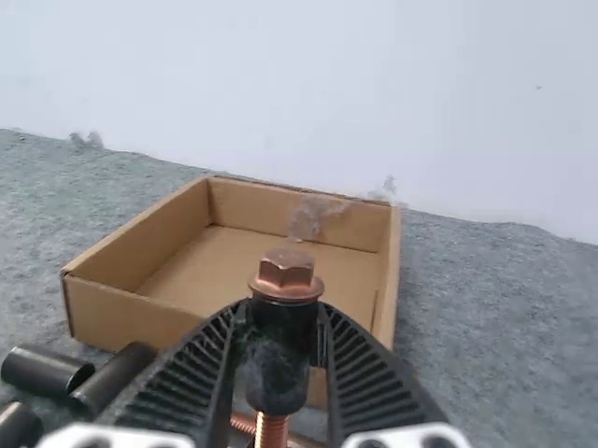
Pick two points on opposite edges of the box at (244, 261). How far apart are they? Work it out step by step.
Actual size ≈ 18.3 cm
Edge pixels: (68, 263), (398, 261)
Size in the image = √((398 − 68)² + (263 − 261)²) = 330 px
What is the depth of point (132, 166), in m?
0.496
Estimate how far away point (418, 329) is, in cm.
26.3
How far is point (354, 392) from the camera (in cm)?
8.9
